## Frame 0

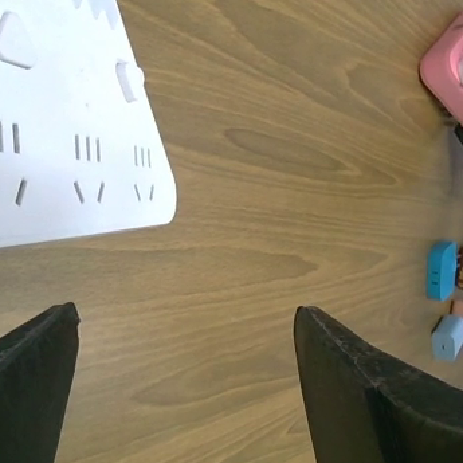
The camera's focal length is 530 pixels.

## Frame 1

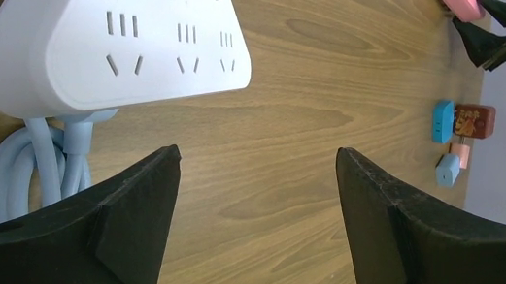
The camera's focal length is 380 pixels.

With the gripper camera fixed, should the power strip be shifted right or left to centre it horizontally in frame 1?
Right

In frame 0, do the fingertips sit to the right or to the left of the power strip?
Right

